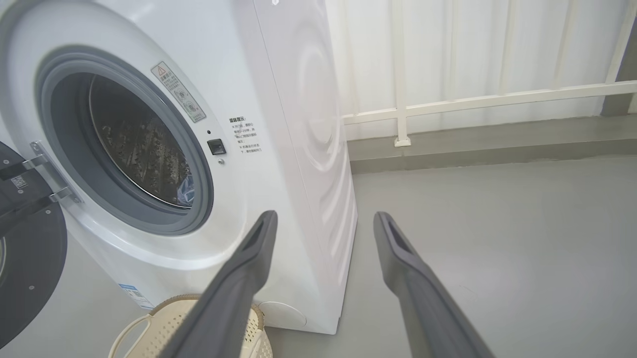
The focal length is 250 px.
Question: From this vantage point, how far off is the white railing near <473, 100>, in centimeters?
Answer: approx. 106.1 centimeters

Question: From the camera's point of view, is point <558, 121> or point <420, 244> farther away?
Answer: point <558, 121>

Question: Tell me how far into the scene point <69, 301> sits, measured from the camera. Report lengths in centimeters.
Answer: approx. 83.8 centimeters

Question: Determine whether point <455, 37> is positioned farther from the camera than point <45, 112>.
Answer: yes

Question: Next, the distance between point <455, 37> and the white railing near <473, 100>. Report lengths in centimeters.
Answer: approx. 26.9 centimeters

Question: camera to point <151, 334> distance pls
Report lengths in centimeters.
Answer: approx. 54.1 centimeters

Question: Point <424, 269> is how far from the camera, in centimeters?
Answer: approx. 7.9 centimeters

